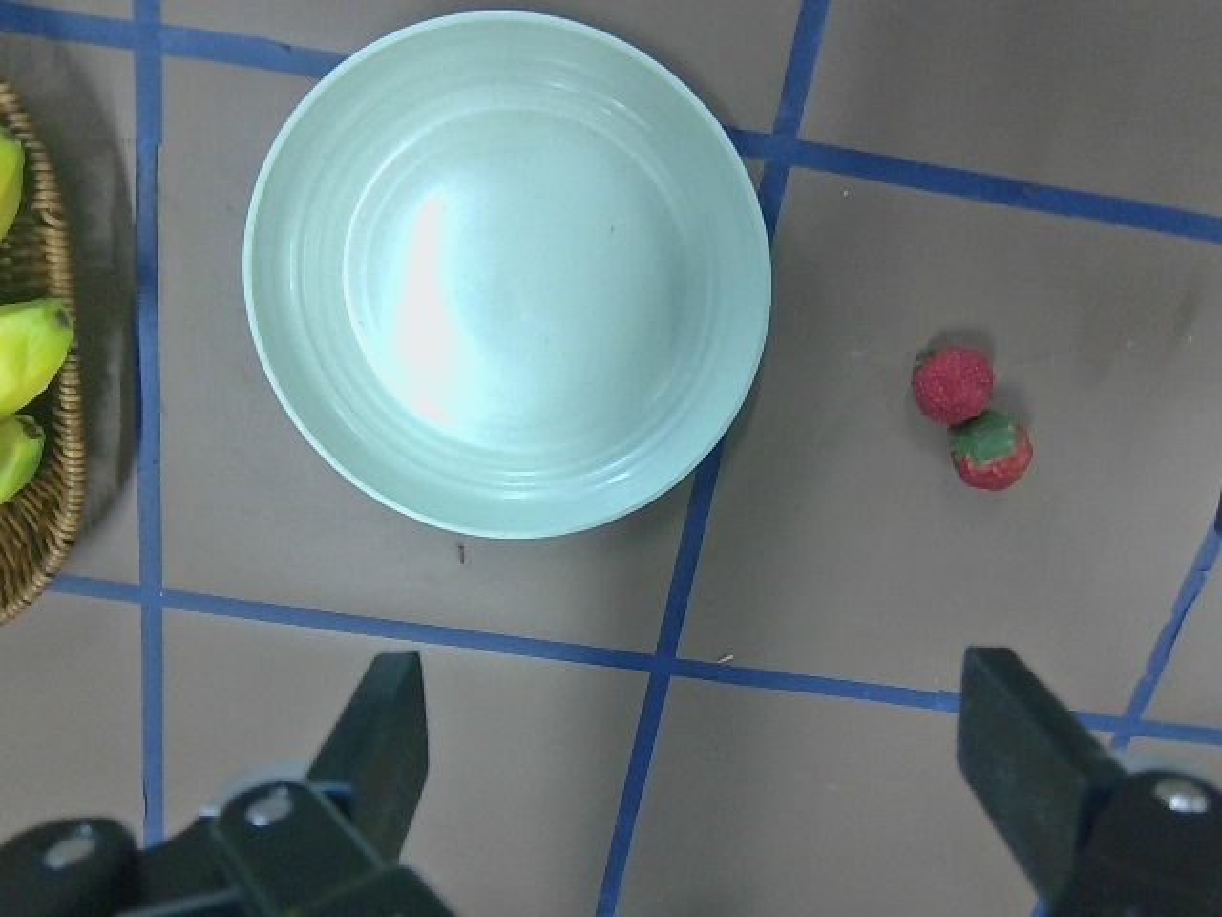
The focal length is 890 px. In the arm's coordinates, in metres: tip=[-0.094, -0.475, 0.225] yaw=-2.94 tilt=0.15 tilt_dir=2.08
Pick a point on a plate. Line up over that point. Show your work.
Plate: at (506, 268)
Spot straight below the gripper: (641, 366)
Error right in the image ~ -0.053 m
Error up in the image ~ 0.041 m
Image right, in the arm's axes = (cos(yaw), sin(yaw)) = (cos(-2.94), sin(-2.94)) = (-0.980, -0.200)
Image up, in the arm's axes = (-sin(yaw), cos(yaw)) = (0.200, -0.980)
Move = error right * image right + error up * image up = -0.053 * (-0.980, -0.200) + 0.041 * (0.200, -0.980) = (0.060, -0.030) m
Goal = tip + move = (-0.094, -0.475) + (0.060, -0.030) = (-0.034, -0.505) m
Length of the move = sqrt(0.060**2 + (-0.030)**2) = 0.067 m
Already lined up (within 0.02 m)? 0.067 >= 0.02, so no
